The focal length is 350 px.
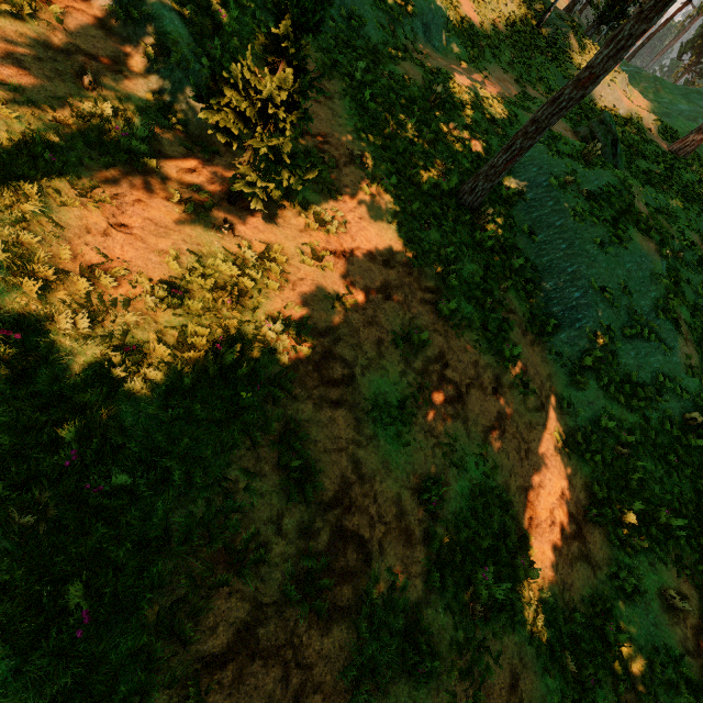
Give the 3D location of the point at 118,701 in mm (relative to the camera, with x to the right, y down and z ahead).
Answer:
(-2200, 3297, 3312)

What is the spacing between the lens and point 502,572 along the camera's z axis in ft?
21.4

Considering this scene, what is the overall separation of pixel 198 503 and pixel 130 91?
7360 mm

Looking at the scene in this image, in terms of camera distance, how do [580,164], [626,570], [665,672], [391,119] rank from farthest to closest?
[580,164] → [391,119] → [626,570] → [665,672]

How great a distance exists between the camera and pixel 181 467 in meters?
4.37

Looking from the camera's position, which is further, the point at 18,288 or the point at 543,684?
the point at 543,684

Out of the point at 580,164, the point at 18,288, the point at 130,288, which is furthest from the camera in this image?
the point at 580,164

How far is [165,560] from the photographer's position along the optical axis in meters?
3.90

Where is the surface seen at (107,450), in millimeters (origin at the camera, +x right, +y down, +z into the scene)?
(-2865, 1165, 4121)

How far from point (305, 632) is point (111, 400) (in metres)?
3.80

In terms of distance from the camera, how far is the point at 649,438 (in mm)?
10234

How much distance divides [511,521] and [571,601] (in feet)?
6.56

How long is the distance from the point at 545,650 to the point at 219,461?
6.82 meters

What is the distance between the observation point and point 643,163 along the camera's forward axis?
793 inches

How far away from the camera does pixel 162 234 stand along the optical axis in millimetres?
5762

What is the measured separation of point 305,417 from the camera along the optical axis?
5.74 metres

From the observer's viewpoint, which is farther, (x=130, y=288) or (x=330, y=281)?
(x=330, y=281)

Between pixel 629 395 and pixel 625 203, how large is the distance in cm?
761

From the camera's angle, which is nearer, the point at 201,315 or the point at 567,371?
the point at 201,315

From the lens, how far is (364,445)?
6.19 m

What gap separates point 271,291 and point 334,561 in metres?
4.52

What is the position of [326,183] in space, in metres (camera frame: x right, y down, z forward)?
(-0.61, -4.11, 8.62)

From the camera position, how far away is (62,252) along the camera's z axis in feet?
15.6
